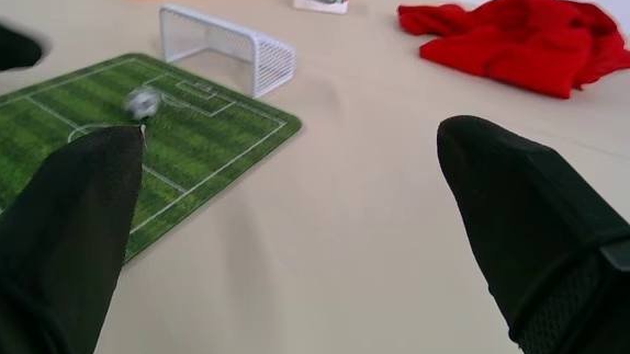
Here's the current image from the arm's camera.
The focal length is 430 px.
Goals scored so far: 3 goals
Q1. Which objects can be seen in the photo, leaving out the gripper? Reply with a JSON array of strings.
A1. ["green soccer field mat", "small ball", "white toy goal", "red cloth", "partly visible white object at the top edge"]

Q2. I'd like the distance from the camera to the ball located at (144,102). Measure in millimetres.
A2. 328 mm

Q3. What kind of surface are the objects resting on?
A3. A plain, light beige tabletop

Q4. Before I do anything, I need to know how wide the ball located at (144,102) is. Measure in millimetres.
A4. 28 mm

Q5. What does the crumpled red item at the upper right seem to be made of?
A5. It seems to be made of soft fabric.

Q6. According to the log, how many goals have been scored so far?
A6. 3 goals

